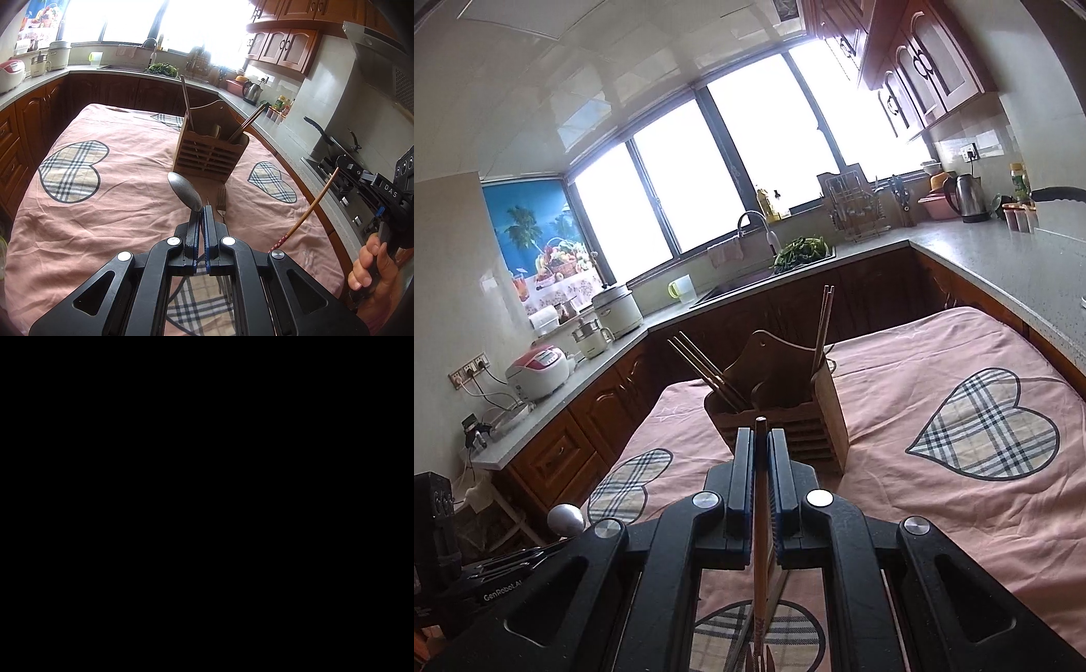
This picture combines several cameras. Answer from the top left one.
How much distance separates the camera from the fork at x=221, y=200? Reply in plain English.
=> Depth: 35.5 centimeters.
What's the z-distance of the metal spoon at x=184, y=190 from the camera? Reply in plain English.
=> Its depth is about 10.9 centimeters.
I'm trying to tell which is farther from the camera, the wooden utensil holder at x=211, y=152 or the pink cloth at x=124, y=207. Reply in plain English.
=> The wooden utensil holder, by depth.
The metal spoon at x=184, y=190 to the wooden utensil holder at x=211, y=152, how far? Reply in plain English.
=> The distance is about 24.7 centimeters.
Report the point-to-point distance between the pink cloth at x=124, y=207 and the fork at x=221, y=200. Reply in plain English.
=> That's roughly 20.8 centimeters.
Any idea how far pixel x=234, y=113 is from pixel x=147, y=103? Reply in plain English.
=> Roughly 75.3 centimeters in a straight line.
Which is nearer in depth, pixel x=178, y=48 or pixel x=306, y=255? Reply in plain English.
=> Pixel x=306, y=255 is nearer.
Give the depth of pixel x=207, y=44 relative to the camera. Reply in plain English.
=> Looks like 157.5 centimeters.
